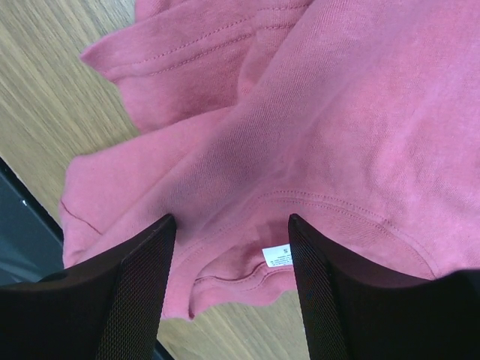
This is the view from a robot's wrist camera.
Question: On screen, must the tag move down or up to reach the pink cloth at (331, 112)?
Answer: Up.

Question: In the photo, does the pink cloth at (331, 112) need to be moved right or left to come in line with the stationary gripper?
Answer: Left.

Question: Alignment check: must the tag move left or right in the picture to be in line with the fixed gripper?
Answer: Left.

